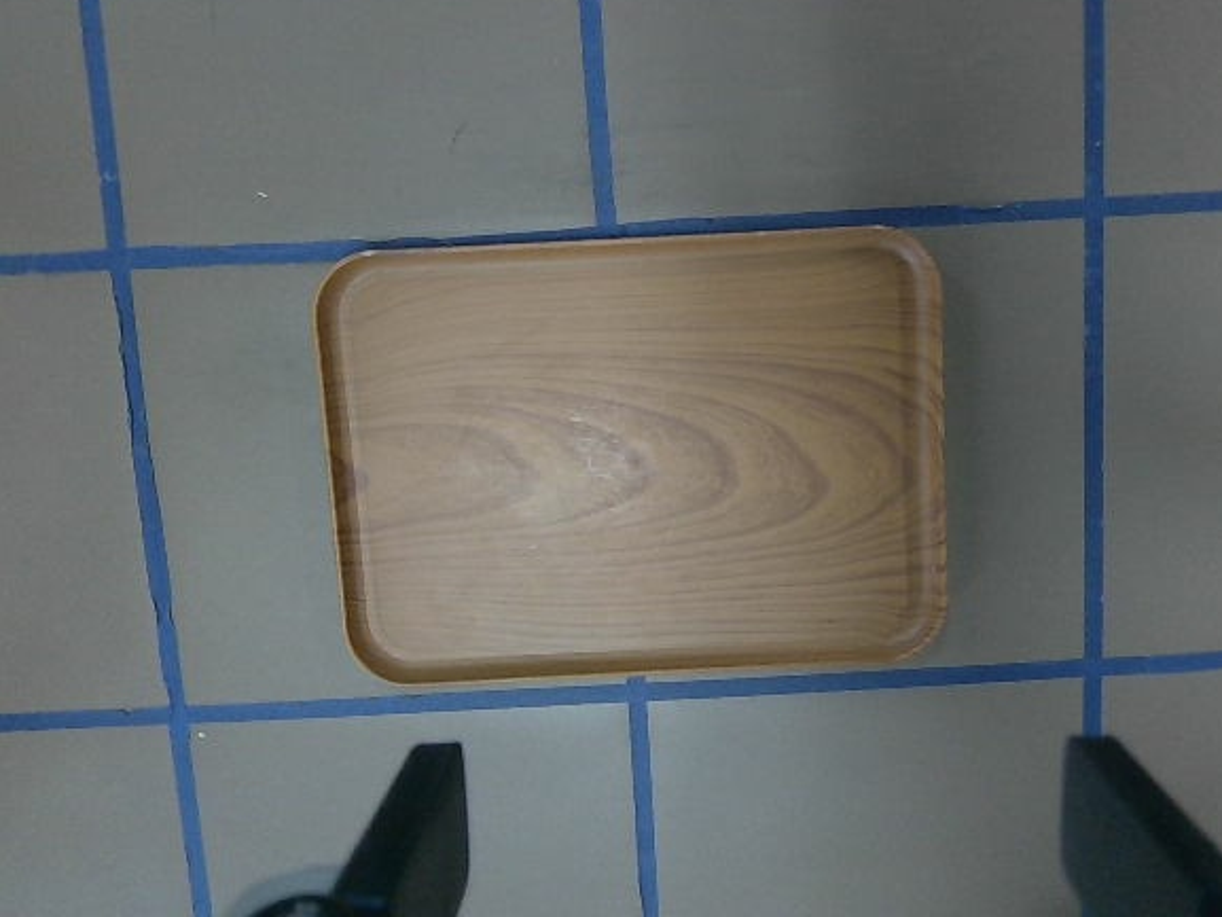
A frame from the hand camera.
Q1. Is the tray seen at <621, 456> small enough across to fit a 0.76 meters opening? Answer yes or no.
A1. Yes.

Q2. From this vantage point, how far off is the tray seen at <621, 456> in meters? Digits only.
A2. 0.499

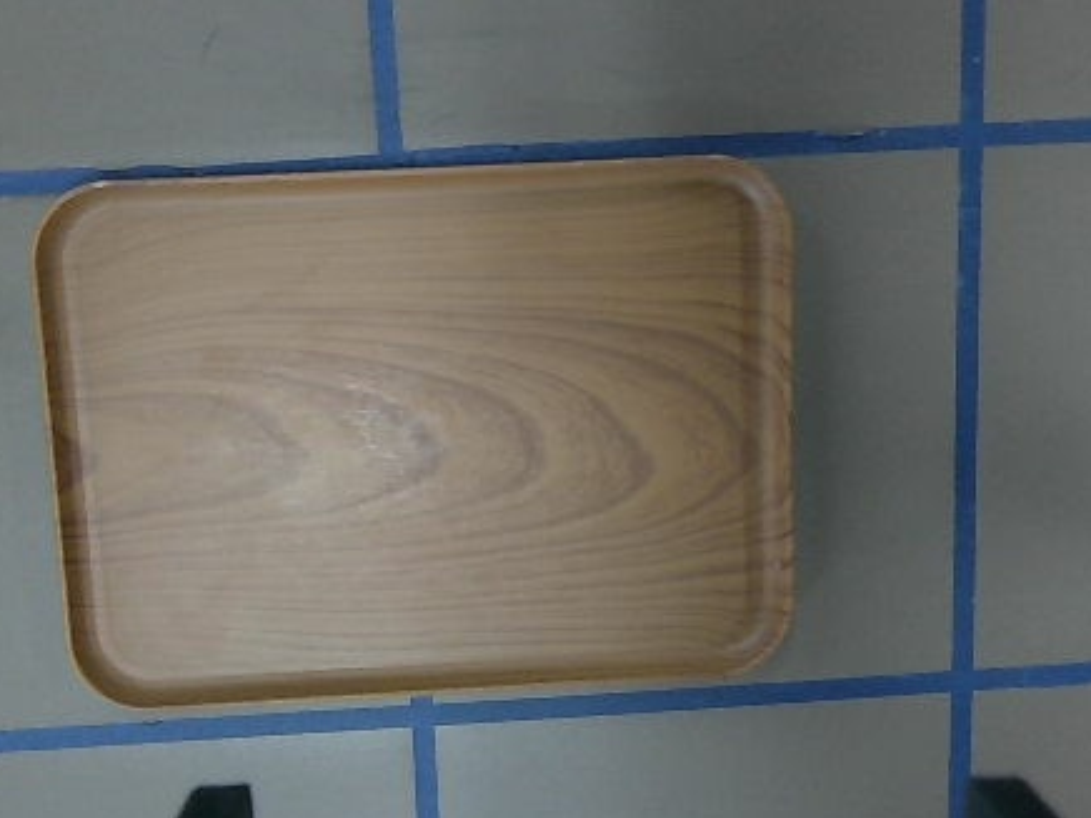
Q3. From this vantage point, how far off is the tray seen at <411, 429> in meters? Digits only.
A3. 0.491

